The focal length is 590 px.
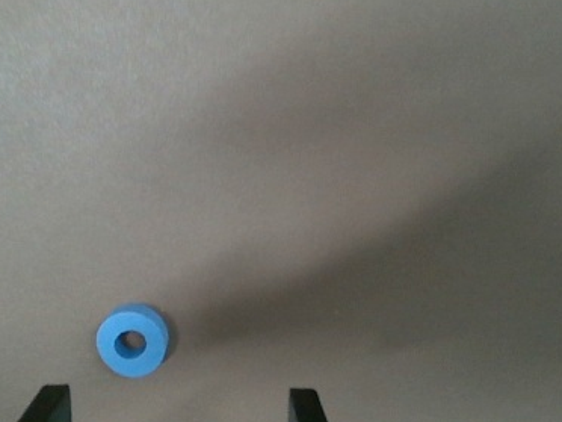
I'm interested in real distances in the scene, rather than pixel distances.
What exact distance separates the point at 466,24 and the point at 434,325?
0.10m

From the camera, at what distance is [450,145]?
0.20 metres

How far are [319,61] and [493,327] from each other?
0.364 ft

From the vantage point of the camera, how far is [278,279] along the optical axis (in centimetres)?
20.7

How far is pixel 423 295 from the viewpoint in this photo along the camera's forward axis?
0.690 feet

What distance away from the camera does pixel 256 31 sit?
189 mm

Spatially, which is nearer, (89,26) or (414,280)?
(89,26)

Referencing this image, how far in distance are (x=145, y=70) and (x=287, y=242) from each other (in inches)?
2.99

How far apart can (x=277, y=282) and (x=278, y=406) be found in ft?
0.16

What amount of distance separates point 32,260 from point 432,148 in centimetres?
14.5

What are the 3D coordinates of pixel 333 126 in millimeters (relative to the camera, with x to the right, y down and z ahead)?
(17, -28, 197)

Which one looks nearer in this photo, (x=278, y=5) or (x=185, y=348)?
(x=278, y=5)

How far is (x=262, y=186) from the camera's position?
0.20 m

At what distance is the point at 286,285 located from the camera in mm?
208

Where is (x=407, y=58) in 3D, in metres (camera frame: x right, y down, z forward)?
(0.040, -0.049, 0.193)

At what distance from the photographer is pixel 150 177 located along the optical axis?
198mm

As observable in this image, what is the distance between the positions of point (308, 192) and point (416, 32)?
0.203 feet

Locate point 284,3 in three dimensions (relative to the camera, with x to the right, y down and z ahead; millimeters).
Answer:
(1, -67, 188)

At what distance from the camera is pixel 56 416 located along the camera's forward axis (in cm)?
14.0

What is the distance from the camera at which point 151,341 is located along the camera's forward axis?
7.98 inches
